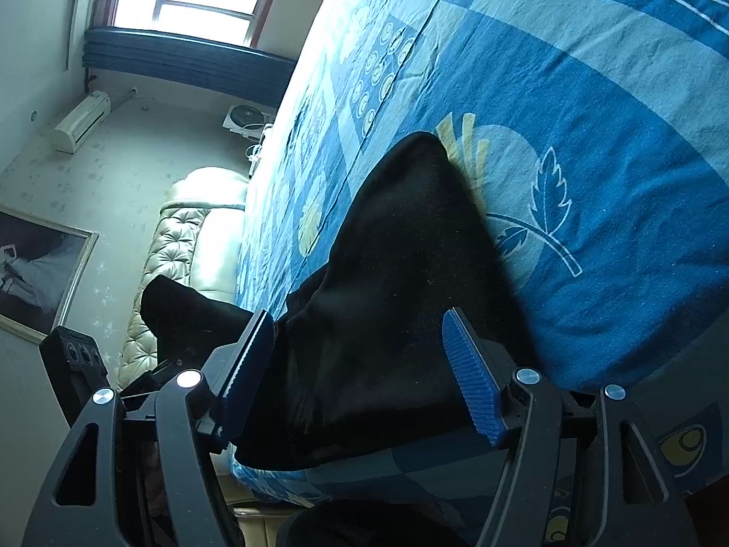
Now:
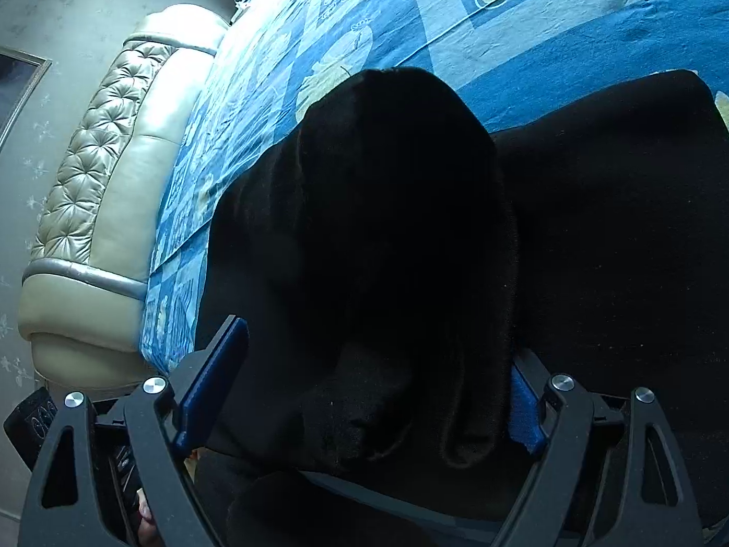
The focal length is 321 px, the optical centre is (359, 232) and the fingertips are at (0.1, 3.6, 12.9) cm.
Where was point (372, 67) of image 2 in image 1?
[326, 203]
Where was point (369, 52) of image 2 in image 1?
[325, 191]
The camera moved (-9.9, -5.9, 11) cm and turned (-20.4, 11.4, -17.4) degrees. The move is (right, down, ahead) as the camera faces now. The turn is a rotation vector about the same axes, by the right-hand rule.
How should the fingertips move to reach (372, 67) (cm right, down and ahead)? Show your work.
Match in image 1: (326, 203)
Lens distortion: large, but it has little effect on this depth
Without the rotation = (326, 203) rotated by (20.4, -11.4, 17.4) degrees = (283, 55)
Shift in x = 283 − 372 = -89 px
Pixels from centre = 283 − 359 = -76 px
Depth = (focal length × move right − pixels from centre × move ahead) / shift = (321 × (-9.9) − (-76) × 11) / (-89) = (-3177.9 − (-836)) / (-89) = -2341.9 / (-89) = 26.3 cm
Right of the camera ≈ 1.1 cm
Down from the camera ≈ -14.9 cm
Offset = (right, down, depth) − fingertips = (1.1, -14.9, 26.3) − (0.1, 3.6, 12.9) = (1.0, -18.5, 13.4) cm
Between the fingers? no
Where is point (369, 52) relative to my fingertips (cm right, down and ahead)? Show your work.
Match in image 1: (325, 191)
Lens distortion: large, but it has little effect on this depth
Without the rotation = (325, 191) rotated by (20.4, -11.4, 17.4) degrees = (286, 39)
Shift in x = 286 − 369 = -83 px
Pixels from centre = 286 − 359 = -73 px
Depth = (focal length × move right − pixels from centre × move ahead) / shift = (321 × (-9.9) − (-73) × 11) / (-83) = (-3177.9 − (-803)) / (-83) = -2374.9 / (-83) = 28.6 cm
Right of the camera ≈ 1.0 cm
Down from the camera ≈ -18.1 cm
Offset = (right, down, depth) − fingertips = (1.0, -18.1, 28.6) − (0.1, 3.6, 12.9) = (0.9, -21.7, 15.7) cm
Between the fingers? no
